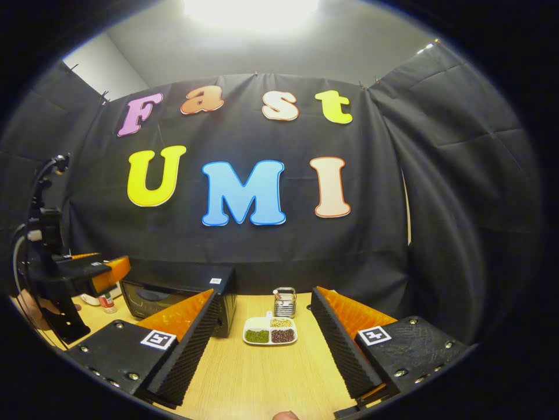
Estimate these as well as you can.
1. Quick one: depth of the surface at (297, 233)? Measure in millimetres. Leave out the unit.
737
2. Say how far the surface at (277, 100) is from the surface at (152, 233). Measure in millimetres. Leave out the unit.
954
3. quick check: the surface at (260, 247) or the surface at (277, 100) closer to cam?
surface at (260, 247)
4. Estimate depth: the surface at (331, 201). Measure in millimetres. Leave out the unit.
768
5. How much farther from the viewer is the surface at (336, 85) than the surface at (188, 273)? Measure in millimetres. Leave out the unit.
445
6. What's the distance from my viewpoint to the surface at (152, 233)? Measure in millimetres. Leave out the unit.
671
